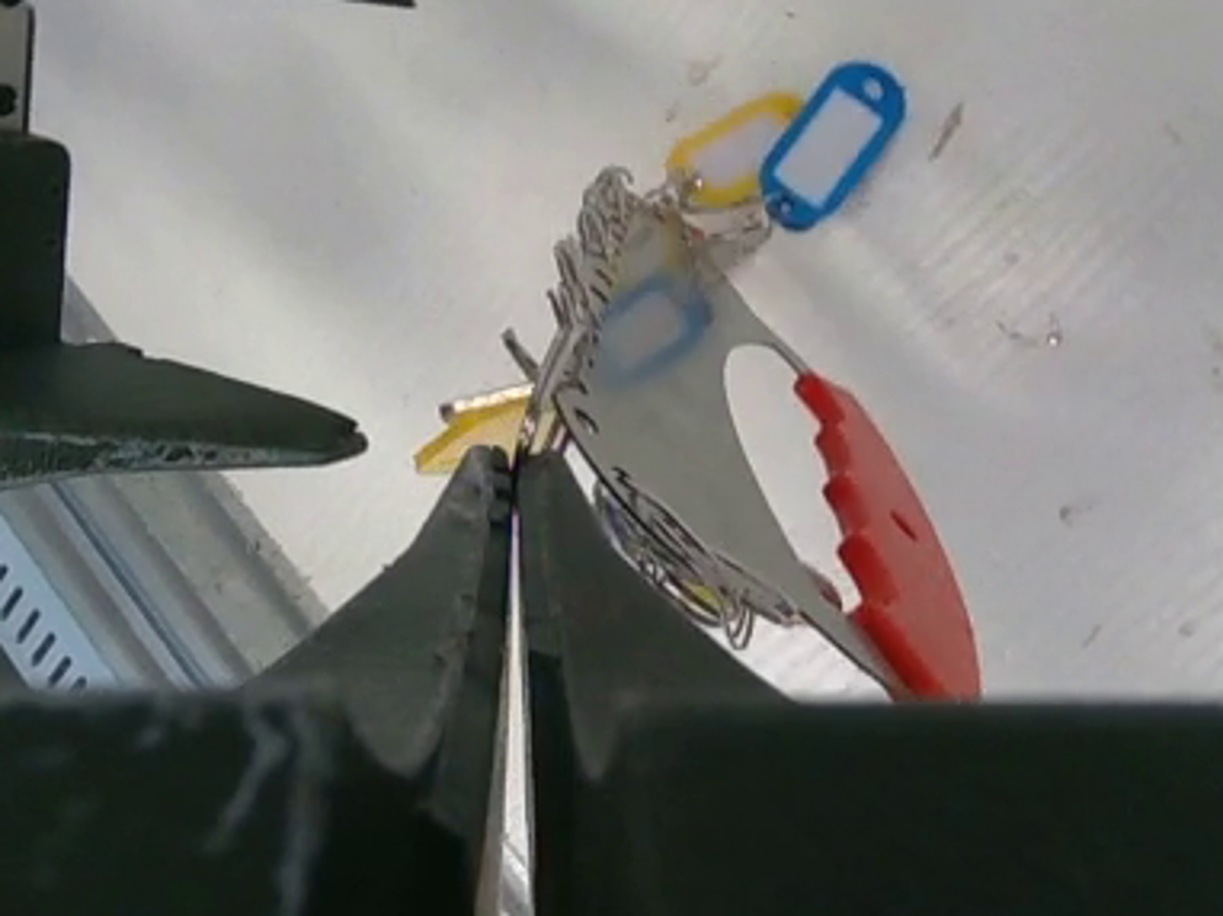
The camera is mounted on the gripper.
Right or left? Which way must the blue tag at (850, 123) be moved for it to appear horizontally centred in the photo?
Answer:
left
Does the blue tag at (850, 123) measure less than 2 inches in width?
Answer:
yes
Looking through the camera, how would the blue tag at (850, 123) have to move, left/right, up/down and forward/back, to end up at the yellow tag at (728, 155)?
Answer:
left by 1.2 inches, down by 0.2 inches, forward by 0.6 inches
